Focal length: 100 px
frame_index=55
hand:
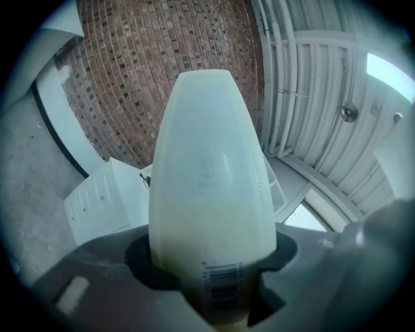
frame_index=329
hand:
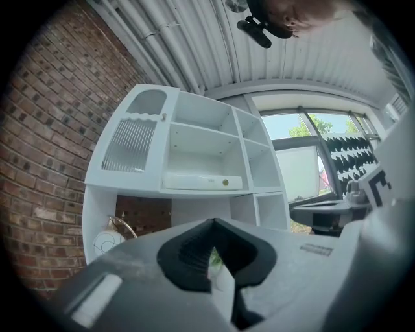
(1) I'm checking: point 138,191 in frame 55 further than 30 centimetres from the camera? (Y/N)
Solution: Y
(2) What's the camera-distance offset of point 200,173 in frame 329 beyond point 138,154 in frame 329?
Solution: About 32.7 centimetres
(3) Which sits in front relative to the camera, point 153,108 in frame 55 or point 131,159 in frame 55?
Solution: Point 153,108 in frame 55
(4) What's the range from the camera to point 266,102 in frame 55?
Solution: About 113.7 centimetres
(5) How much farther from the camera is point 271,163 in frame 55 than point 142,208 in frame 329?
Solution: 91.9 centimetres
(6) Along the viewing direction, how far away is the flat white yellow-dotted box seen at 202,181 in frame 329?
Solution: About 36.2 centimetres
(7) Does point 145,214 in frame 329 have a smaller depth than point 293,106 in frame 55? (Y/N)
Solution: Y
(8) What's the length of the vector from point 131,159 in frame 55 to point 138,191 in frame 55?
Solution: About 49.0 centimetres
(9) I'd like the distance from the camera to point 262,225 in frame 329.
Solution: About 61.4 centimetres
